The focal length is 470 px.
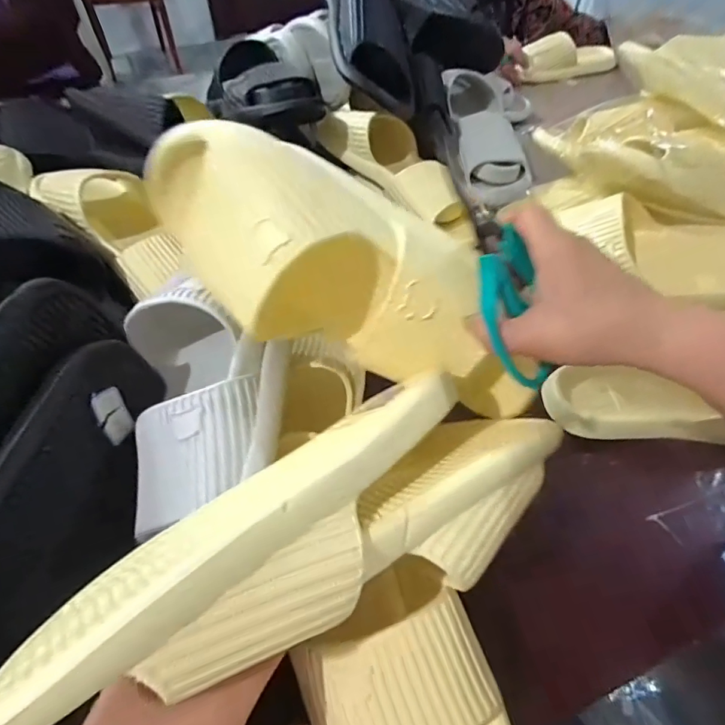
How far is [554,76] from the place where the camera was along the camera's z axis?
92.6 cm

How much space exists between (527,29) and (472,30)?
648mm

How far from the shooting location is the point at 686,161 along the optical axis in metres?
0.38

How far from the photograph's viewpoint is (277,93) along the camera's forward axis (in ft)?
1.89

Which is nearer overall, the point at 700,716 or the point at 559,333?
the point at 559,333

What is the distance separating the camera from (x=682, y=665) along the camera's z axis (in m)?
0.87

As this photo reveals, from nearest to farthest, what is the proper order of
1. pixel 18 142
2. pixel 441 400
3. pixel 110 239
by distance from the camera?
pixel 441 400 < pixel 110 239 < pixel 18 142

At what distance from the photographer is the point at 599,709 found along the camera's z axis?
854mm

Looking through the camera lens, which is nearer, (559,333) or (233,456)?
(559,333)

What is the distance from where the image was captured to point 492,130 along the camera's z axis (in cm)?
66.7

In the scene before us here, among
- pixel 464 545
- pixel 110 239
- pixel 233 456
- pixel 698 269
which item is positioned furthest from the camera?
pixel 110 239

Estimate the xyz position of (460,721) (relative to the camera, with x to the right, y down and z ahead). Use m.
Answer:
(0.053, 0.192, 0.242)

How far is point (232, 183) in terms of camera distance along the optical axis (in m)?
0.28

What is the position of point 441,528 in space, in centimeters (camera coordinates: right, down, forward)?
(4.1, 8.5, 23.4)

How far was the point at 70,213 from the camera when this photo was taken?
1.663 ft

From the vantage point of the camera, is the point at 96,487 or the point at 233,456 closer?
the point at 233,456

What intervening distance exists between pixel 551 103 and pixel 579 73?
6.9cm

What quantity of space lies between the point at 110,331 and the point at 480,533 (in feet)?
1.00

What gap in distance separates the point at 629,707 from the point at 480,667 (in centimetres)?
90.0

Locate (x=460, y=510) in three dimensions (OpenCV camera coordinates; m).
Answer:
(0.052, 0.078, 0.240)

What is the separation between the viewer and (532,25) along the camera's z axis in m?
1.15

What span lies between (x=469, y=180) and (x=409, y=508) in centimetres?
55.1

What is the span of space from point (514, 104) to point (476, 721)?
2.908ft
